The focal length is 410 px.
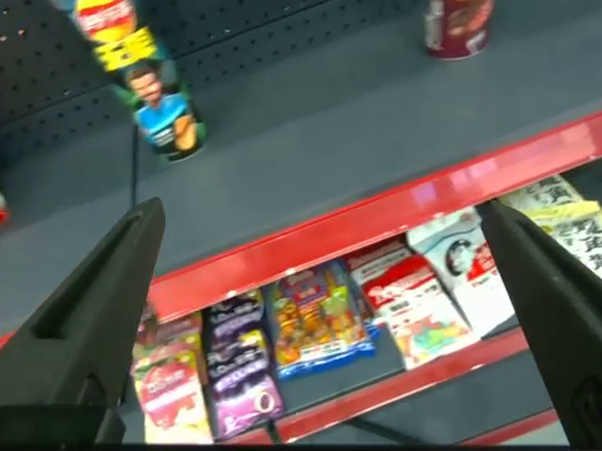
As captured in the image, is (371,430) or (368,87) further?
(371,430)

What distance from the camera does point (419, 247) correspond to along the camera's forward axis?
72.9 cm

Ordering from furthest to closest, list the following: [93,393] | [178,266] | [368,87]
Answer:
[368,87] → [178,266] → [93,393]

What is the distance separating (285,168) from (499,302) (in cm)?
46.9

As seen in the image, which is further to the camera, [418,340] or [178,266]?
[418,340]

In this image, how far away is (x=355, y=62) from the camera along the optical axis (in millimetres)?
503

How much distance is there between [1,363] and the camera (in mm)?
68

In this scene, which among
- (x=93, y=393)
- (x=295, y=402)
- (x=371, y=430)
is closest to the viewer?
(x=93, y=393)

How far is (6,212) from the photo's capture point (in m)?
0.48

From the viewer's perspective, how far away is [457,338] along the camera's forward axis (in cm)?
65.3

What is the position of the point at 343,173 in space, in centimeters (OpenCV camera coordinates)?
(3.7, -4.6, 37.0)

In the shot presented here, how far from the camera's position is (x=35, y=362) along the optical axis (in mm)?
68

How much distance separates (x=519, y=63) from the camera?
0.41 metres

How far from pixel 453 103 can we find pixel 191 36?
324mm

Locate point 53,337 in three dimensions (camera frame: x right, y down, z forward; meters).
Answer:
(-0.047, 0.021, 0.076)

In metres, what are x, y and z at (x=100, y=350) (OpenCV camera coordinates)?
(-0.040, 0.025, 0.080)

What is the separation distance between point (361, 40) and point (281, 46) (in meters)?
0.10

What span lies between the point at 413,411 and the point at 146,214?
1014 mm

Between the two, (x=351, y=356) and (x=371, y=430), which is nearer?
(x=351, y=356)

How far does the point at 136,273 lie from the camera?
100 millimetres

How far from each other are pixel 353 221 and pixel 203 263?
12.9 cm

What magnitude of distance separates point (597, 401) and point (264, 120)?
42.6 centimetres

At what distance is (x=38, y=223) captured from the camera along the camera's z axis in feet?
1.48
